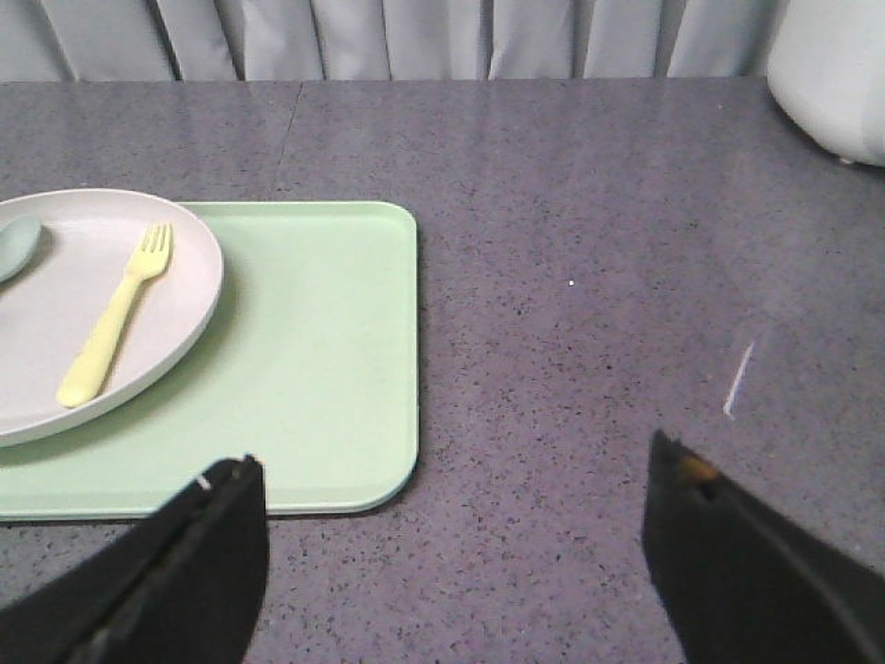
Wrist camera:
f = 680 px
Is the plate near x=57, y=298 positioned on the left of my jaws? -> yes
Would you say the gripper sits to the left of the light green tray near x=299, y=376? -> no
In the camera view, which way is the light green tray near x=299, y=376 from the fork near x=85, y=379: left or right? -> right
